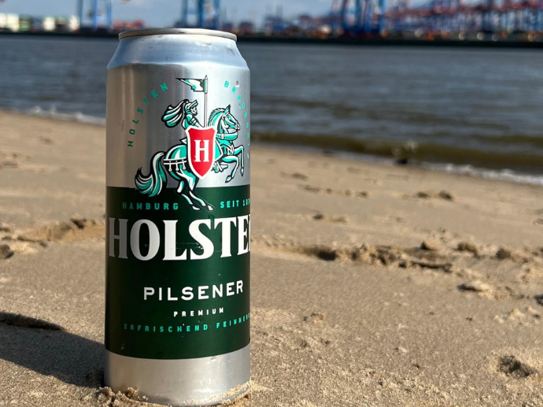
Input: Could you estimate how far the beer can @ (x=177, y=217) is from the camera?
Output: Approximately 47.8 centimeters
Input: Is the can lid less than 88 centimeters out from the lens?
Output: Yes
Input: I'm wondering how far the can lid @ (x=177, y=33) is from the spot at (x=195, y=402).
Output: Approximately 17.1 centimeters
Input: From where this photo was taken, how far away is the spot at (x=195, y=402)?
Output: Approximately 48.5 centimeters
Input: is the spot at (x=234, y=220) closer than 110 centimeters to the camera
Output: Yes
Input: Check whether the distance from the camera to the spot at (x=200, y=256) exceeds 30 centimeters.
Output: Yes
